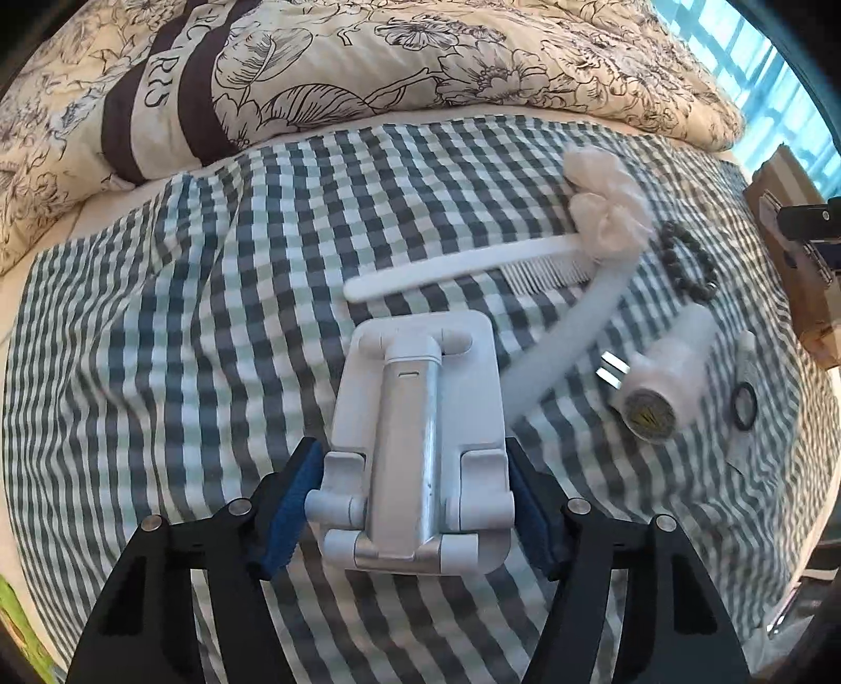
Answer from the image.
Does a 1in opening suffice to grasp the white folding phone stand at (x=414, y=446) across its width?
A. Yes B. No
B
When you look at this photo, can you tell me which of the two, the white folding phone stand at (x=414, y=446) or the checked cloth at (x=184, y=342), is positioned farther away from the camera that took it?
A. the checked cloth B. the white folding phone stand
A
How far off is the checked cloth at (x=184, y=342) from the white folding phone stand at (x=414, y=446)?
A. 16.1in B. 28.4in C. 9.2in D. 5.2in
D
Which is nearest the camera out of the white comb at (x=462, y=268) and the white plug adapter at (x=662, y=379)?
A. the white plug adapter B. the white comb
A
